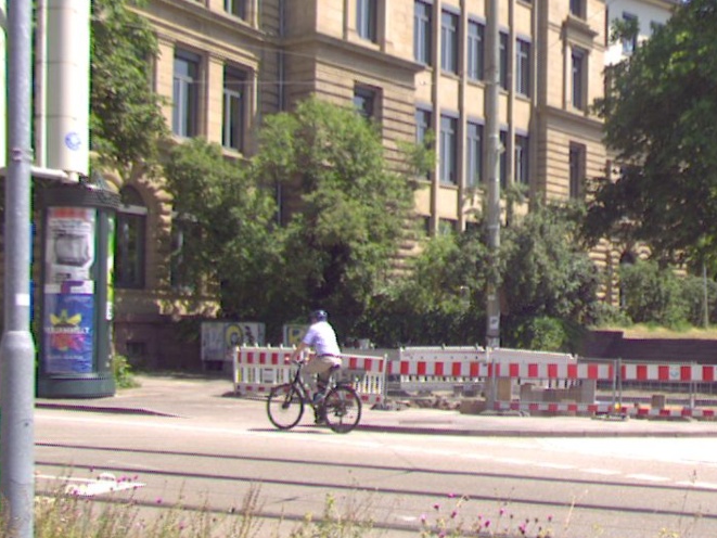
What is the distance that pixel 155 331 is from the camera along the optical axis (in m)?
33.9

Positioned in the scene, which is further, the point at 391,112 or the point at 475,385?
the point at 391,112

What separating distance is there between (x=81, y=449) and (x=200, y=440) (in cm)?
196

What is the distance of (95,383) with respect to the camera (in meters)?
23.9

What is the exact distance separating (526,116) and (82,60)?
44904mm

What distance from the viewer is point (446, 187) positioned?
44.8 meters

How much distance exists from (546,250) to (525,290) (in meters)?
1.46

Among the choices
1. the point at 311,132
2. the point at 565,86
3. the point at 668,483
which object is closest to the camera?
the point at 668,483

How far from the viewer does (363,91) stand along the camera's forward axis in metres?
40.5

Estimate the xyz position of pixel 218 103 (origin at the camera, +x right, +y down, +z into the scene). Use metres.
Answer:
(-4.52, -5.31, 36.99)

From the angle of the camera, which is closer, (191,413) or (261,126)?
(191,413)

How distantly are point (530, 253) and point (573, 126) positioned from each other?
26055 mm

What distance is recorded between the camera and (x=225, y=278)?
32.1 metres

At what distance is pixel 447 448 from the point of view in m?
14.7

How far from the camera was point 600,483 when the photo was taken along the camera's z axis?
10.4 m

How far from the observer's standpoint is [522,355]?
23.9 m

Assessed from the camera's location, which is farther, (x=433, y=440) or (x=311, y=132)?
(x=311, y=132)

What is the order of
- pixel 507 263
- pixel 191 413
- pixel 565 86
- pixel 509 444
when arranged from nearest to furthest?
pixel 509 444, pixel 191 413, pixel 507 263, pixel 565 86

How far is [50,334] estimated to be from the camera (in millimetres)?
23774

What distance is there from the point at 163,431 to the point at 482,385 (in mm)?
9019

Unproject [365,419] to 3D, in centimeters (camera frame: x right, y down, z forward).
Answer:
(14, 267, 1981)

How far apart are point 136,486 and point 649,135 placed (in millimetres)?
23908

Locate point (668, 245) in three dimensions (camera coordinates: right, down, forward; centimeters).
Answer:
(1114, -84, 3785)
